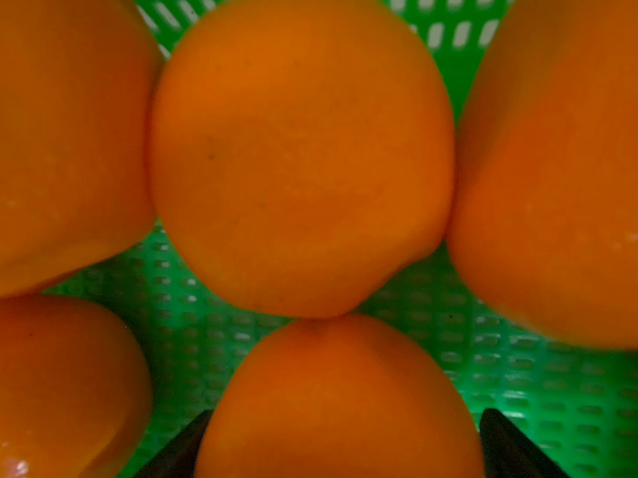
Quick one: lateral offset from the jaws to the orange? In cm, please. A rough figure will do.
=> left 1
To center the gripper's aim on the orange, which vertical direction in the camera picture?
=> up
